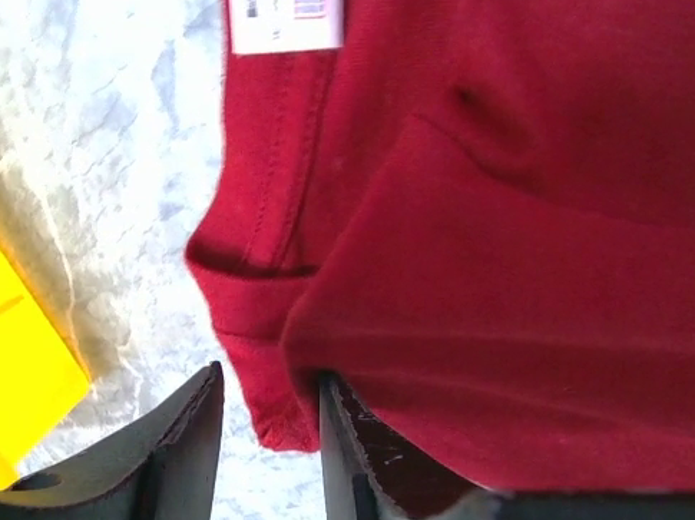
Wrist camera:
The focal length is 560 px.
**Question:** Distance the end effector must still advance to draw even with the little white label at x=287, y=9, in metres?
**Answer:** Roughly 0.032 m ahead of the tips.

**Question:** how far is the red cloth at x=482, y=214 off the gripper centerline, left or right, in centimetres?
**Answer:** Looks like 4.5 cm to the right.

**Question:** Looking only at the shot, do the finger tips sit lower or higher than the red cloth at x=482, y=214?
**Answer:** The finger tips are lower in the shot.

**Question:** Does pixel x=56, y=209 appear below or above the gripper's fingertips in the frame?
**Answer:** In the frame, pixel x=56, y=209 is above the gripper's fingertips.

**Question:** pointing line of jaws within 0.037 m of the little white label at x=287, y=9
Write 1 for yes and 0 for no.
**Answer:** 0

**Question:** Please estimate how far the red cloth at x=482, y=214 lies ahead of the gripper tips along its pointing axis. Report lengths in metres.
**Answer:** I'd say 0.008 m.

